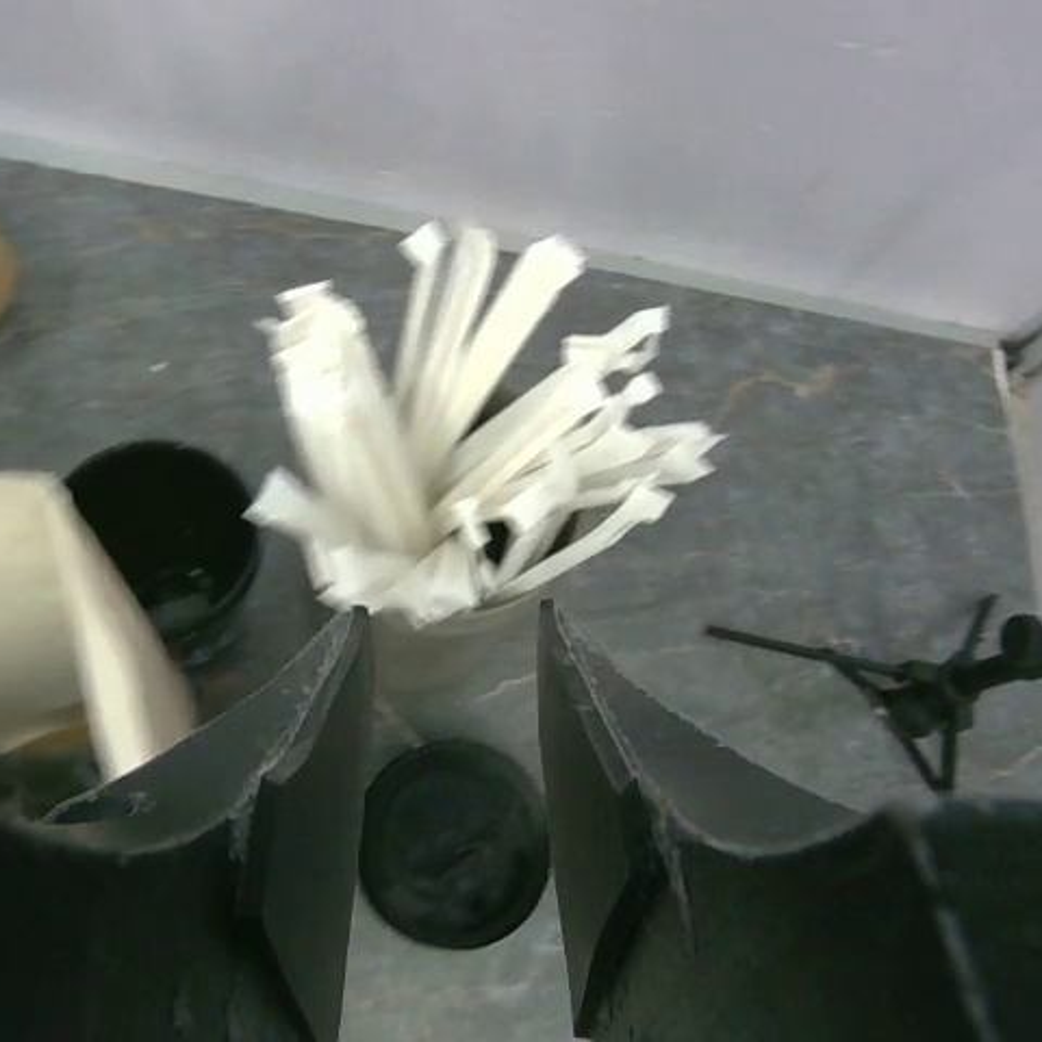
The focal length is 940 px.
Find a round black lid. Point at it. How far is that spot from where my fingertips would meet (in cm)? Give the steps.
Where the fingertips would meet: pixel (454, 630), depth ≈ 15.0 cm
Round black lid: pixel (452, 830), depth ≈ 44.2 cm
Ahead = object depth - fingertip depth = 44.2 - 15.0 = 29.2 cm
Right of the fingertips ≈ -0.4 cm
Down from the fingertips ≈ 12.7 cm
Straight-line distance = √(ahead² + right² + down²) = √(29.2² + (-0.4)² + 12.7²) = 31.8 cm
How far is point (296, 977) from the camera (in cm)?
8.4
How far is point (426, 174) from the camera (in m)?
0.584
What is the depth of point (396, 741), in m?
0.476
